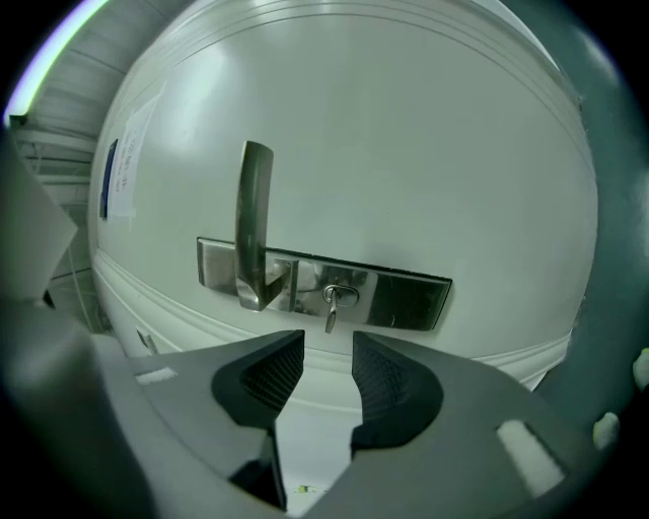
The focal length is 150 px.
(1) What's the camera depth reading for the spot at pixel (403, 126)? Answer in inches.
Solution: Approximately 4.8 inches.
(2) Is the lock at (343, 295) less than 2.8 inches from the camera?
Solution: No.
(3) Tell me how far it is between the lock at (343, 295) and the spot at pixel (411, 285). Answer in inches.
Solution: Approximately 2.9 inches.
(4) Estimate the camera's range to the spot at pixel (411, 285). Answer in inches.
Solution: Approximately 5.9 inches.
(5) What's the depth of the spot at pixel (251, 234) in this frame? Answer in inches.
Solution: Approximately 4.0 inches.
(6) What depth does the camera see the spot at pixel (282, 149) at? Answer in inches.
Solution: Approximately 5.5 inches.
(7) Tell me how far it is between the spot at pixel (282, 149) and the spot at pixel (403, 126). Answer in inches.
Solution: Approximately 5.1 inches.
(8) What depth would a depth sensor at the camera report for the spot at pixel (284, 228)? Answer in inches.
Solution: Approximately 6.3 inches.
